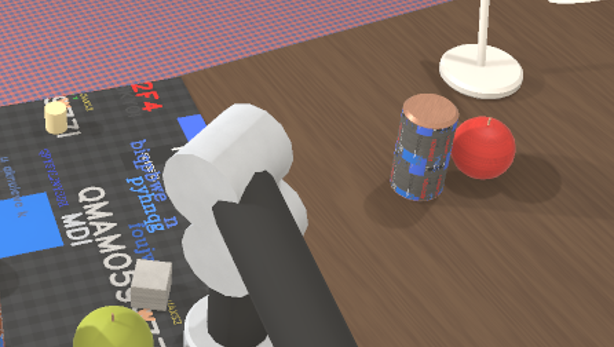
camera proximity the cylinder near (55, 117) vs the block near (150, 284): The block.
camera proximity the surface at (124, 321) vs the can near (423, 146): The surface at (124, 321).
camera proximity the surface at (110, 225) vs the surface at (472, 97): The surface at (110, 225).
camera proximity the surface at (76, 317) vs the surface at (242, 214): The surface at (242, 214).
